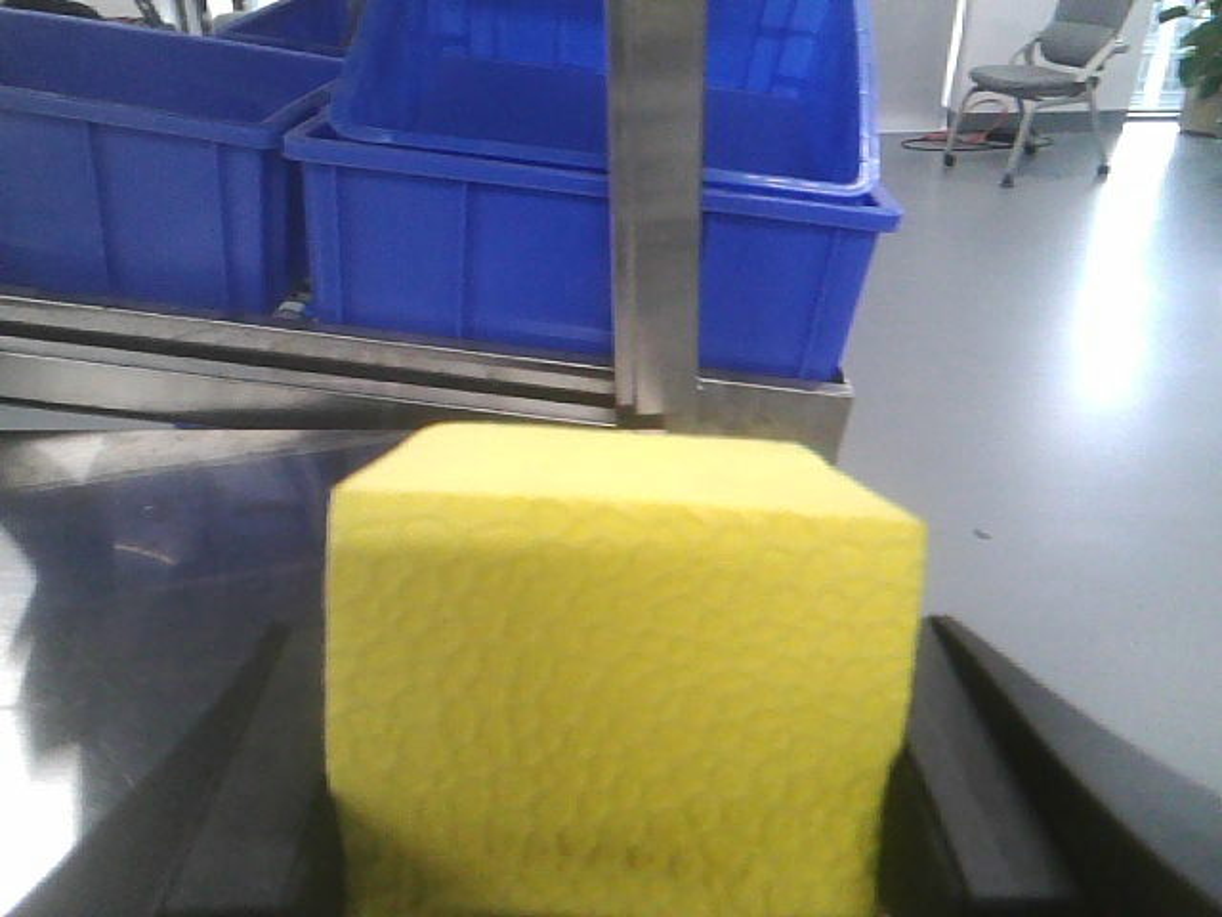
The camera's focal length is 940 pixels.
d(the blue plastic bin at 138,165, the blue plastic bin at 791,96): 24 inches
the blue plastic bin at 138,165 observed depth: 28 inches
